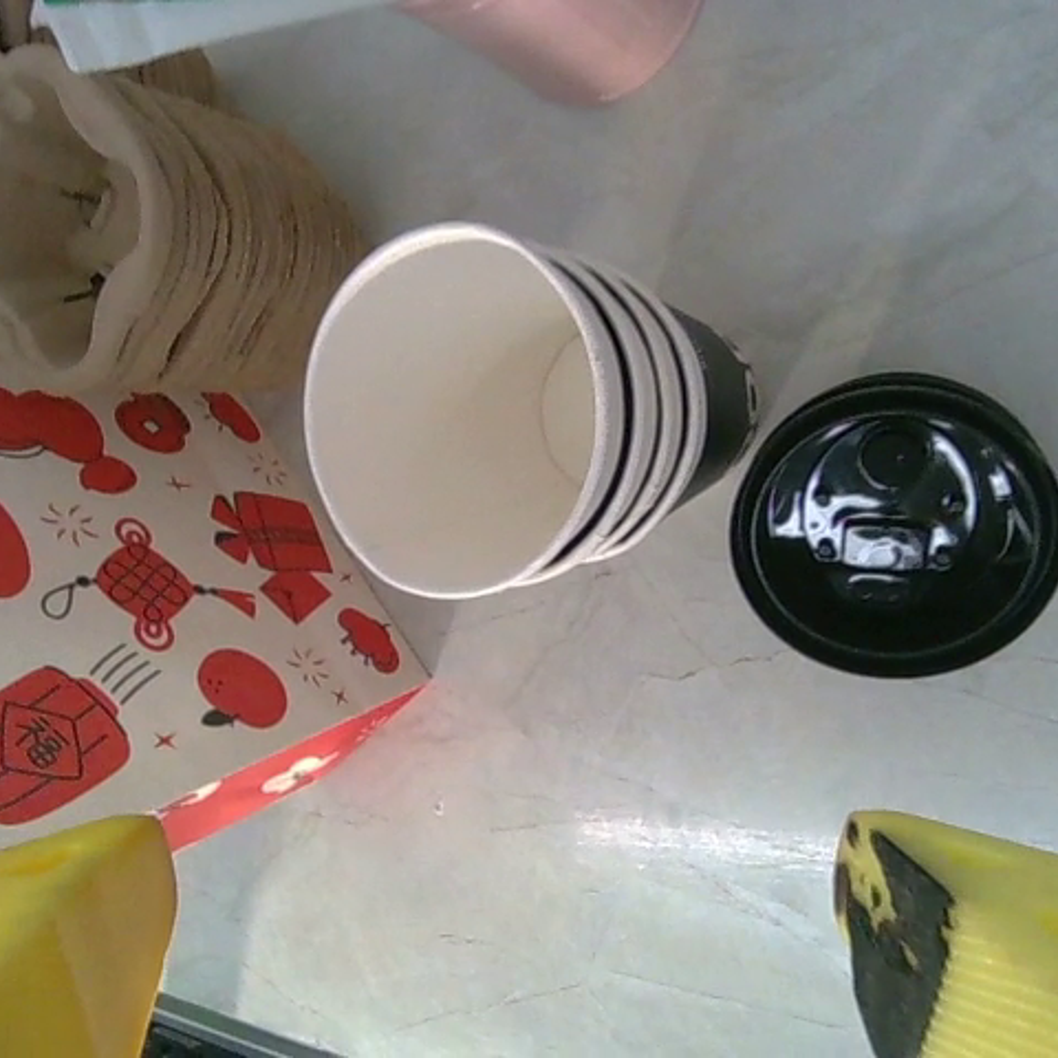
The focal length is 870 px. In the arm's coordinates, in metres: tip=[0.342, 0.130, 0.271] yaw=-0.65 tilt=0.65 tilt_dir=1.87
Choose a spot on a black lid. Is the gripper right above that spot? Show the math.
Black lid: pixel (898, 530)
Going straight down, the gripper lands at: (853, 582)
Error right in the image ≈ 0.012 m
Error up in the image ≈ 0.017 m
Image right, in the arm's axes = (cos(yaw), sin(yaw)) = (cos(-0.65), sin(-0.65)) = (0.796, -0.605)
Image up, in the arm's axes = (-sin(yaw), cos(yaw)) = (0.605, 0.796)
Move = error right * image right + error up * image up = 0.012 * (0.796, -0.605) + 0.017 * (0.605, 0.796) = (0.020, 0.006) m
Target = tip + move = (0.342, 0.130) + (0.020, 0.006) = (0.362, 0.136) m
Length of the move = sqrt(0.020^2 + 0.006^2) = 0.021 m
Lined up (within 0.02 m)? 0.021 >= 0.02, so no
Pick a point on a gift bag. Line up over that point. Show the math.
Gift bag: pixel (73, 611)
Going straight down, the gripper lands at: (853, 582)
Error right in the image ≈ -0.237 m
Error up in the image ≈ -0.012 m
Image right, in the arm's axes = (cos(yaw), sin(yaw)) = (cos(-0.65), sin(-0.65)) = (0.796, -0.605)
Image up, in the arm's axes = (-sin(yaw), cos(yaw)) = (0.605, 0.796)
Move = error right * image right + error up * image up = -0.237 * (0.796, -0.605) + (-0.012) * (0.605, 0.796) = (-0.196, 0.134) m
Target = tip + move = (0.342, 0.130) + (-0.196, 0.134) = (0.146, 0.264) m
Length of the move = sqrt((-0.196)^2 + 0.134^2) = 0.237 m
Lined up before moving (within 0.02 m)? 0.237 >= 0.02, so no
